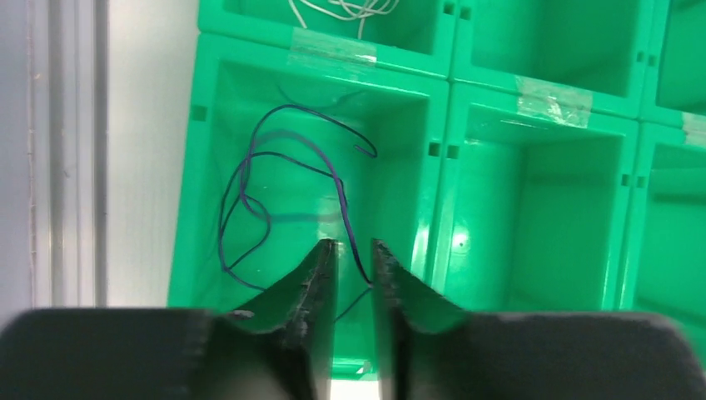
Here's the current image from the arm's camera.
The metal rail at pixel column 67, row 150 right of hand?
no
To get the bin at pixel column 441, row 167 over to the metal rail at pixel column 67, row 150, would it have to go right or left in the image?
left
